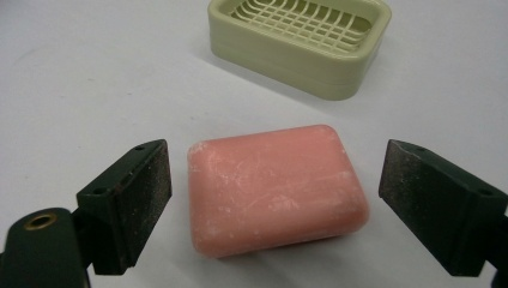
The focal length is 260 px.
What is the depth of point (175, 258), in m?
0.12
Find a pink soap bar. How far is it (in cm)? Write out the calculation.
Position in the image: (276, 192)
Endpoints: (189, 202), (356, 178)
Size in the image = √((356 - 189)² + (202 - 178)²) = 169 px
Physical size ≈ 7.4 cm
Distance from the camera = focal length × physical size / size in the image = 260 × 7.4 / 169 = 11.4 cm
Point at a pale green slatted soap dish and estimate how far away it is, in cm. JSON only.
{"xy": [321, 51], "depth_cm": 15.9}
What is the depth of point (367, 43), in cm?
16.4
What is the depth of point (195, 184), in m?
0.12
